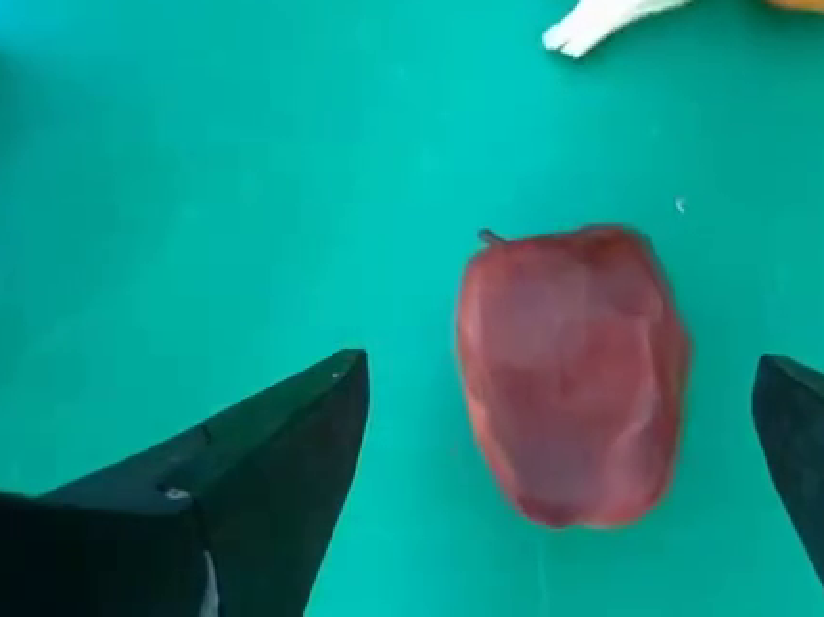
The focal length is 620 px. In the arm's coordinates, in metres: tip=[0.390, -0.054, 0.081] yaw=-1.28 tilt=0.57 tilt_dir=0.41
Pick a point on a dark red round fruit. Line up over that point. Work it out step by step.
Dark red round fruit: at (572, 372)
Where the gripper would land: (546, 395)
Error right in the picture ~ 0.007 m
Error up in the picture ~ 0.005 m
Picture right, in the arm's axes = (cos(yaw), sin(yaw)) = (cos(-1.28), sin(-1.28)) = (0.287, -0.958)
Picture up, in the arm's axes = (-sin(yaw), cos(yaw)) = (0.958, 0.287)
Move = error right * picture right + error up * picture up = 0.007 * (0.287, -0.958) + 0.005 * (0.958, 0.287) = (0.007, -0.005) m
Target = tip + move = (0.390, -0.054) + (0.007, -0.005) = (0.397, -0.059) m
Distance to move = sqrt(0.007**2 + (-0.005)**2) = 0.009 m
Lined up before the move (within 0.02 m)? 0.009 < 0.02, so yes
